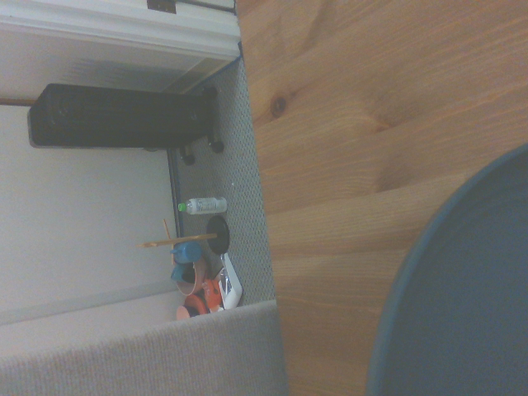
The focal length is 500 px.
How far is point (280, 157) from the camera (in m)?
0.462
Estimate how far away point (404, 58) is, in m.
0.353
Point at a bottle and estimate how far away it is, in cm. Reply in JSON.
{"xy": [202, 206], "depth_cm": 150.8}
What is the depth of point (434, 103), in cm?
33.6
